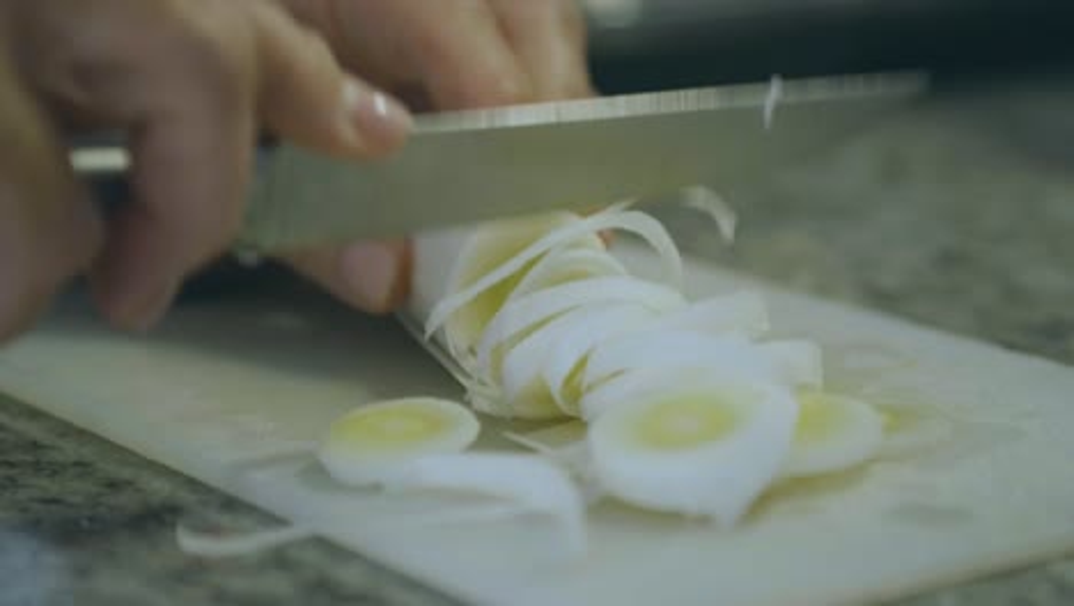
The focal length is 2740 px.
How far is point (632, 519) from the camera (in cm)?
64.2
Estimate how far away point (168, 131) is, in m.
0.59
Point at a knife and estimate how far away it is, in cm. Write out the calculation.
Location: (547, 154)
Edges: (92, 182), (925, 86)
Size in pixels = sqrt((925 - 92)**2 + (182 - 86)**2) = 839 px
Real size ~ 23.0 cm
Distance from the camera = focal length * real size / size in pixels = 2740 * 23.0 / 839 = 75.1 cm
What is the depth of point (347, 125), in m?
0.62
